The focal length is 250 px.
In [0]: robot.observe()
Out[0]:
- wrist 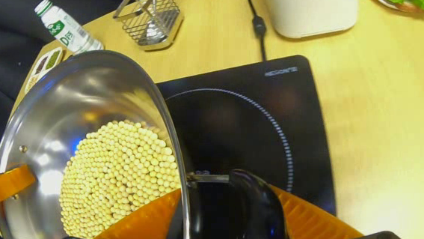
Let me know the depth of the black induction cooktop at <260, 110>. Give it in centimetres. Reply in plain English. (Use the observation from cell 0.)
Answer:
It's roughly 24.6 cm from the lens.
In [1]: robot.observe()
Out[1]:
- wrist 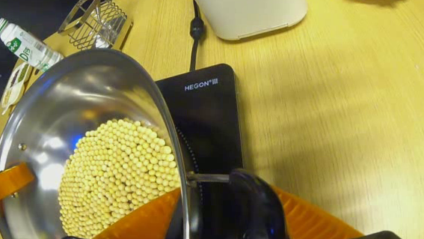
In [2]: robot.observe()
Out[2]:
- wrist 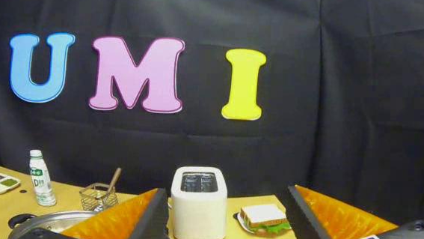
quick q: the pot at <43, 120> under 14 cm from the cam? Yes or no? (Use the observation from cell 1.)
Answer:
No
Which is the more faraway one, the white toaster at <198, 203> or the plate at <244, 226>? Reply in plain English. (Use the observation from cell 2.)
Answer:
That would be the plate.
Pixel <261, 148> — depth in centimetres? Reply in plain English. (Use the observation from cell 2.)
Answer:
Around 98.2 cm.
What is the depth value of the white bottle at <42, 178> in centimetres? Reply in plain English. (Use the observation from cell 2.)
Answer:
Depth: 58.0 cm.
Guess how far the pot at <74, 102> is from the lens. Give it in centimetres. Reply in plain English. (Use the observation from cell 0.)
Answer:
Somewhere near 23.0 cm.
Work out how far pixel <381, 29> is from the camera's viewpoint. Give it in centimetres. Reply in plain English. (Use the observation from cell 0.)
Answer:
26.8 cm or so.
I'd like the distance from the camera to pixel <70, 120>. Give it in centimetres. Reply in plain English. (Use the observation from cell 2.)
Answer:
Looks like 87.5 cm.
